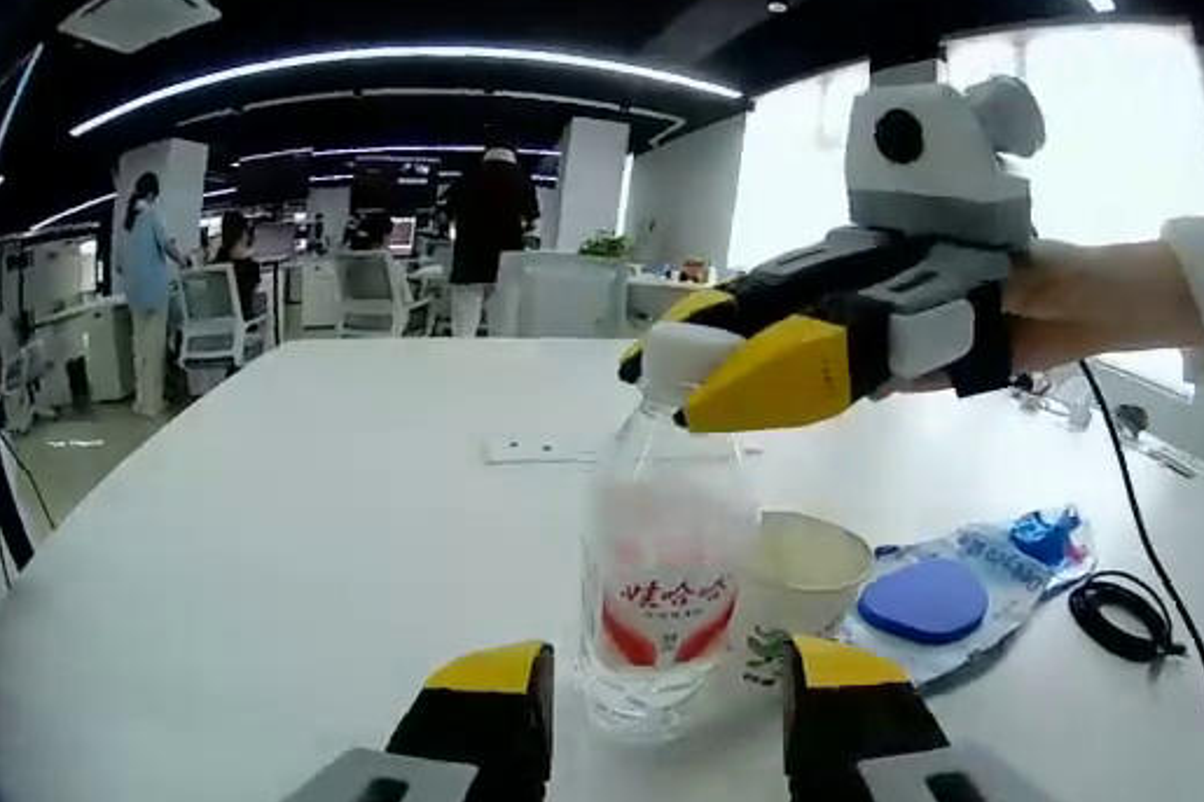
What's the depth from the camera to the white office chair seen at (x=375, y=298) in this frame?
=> Approximately 232.4 cm.
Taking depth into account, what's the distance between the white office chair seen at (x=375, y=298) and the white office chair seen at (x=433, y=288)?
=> Somewhere around 51.3 cm.
